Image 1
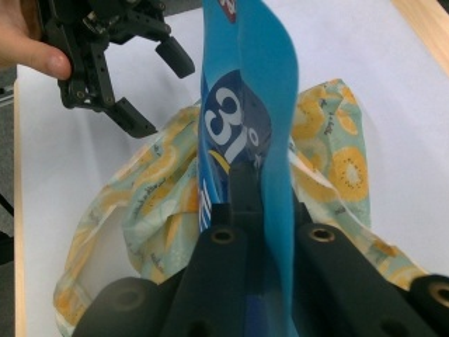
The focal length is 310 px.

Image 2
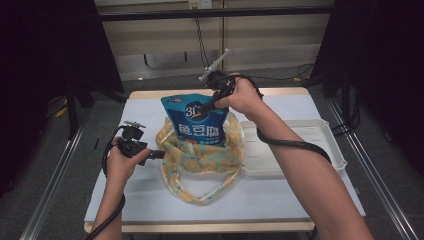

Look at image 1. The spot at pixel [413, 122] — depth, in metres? 0.328
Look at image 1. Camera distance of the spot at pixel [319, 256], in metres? 0.065
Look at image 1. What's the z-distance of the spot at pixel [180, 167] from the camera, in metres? 0.234
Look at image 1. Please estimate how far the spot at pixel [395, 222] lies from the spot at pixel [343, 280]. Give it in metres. 0.272
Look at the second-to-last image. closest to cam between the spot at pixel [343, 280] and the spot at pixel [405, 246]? spot at pixel [343, 280]
